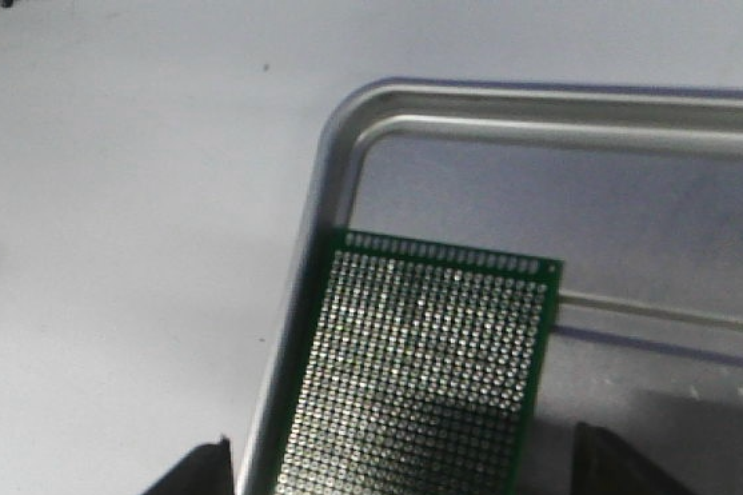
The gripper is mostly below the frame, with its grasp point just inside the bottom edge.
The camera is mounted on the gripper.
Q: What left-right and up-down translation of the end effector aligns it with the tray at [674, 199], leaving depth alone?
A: You'd go 6 centimetres to the right and 4 centimetres up.
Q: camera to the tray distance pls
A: Roughly 15 centimetres.
